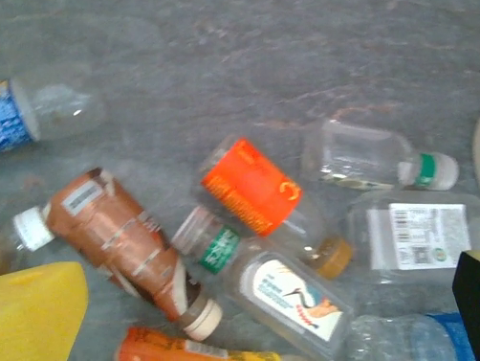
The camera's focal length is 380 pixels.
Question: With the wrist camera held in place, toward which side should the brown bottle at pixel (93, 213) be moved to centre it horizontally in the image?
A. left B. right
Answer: B.

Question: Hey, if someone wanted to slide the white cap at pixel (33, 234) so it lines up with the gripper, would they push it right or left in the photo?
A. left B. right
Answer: B.

